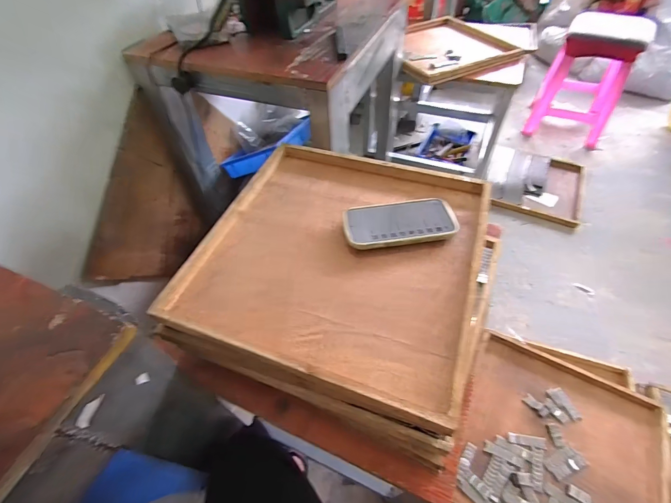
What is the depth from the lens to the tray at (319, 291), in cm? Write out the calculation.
Edges: (148, 310), (461, 410)
Actual size parallel to the image plane ≈ 49.7 cm
Size in pixels = √((461 - 148)² + (410 - 310)²) = 329 px
Focal length ≈ 330 px
Distance = focal length × actual size / size in pixels = 330 × 49.7 / 329 = 49.9 cm
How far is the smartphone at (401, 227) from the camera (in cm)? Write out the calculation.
Edges: (343, 231), (456, 217)
Actual size parallel to the image plane ≈ 17.7 cm
Size in pixels = √((456 - 343)² + (231 - 217)²) = 114 px
Distance = focal length × actual size / size in pixels = 330 × 17.7 / 114 = 51.2 cm
